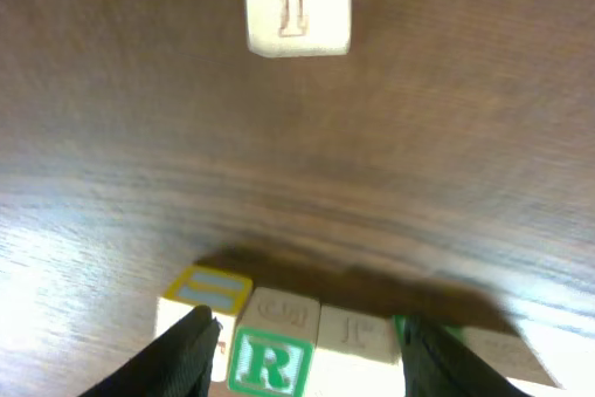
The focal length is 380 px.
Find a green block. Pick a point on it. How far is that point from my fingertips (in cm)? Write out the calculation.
Where the fingertips would meet: at (305, 326), depth ≈ 9.5 cm
Green block: at (271, 357), depth ≈ 14.1 cm
Ahead = object depth - fingertip depth = 14.1 - 9.5 = 4.6 cm
Right of the fingertips ≈ -1.3 cm
Down from the fingertips ≈ 2.9 cm
Straight-line distance = √(ahead² + right² + down²) = √(4.6² + (-1.3)² + 2.9²) = 5.6 cm
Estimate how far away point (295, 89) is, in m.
0.146
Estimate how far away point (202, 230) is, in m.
0.165
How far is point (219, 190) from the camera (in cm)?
15.9
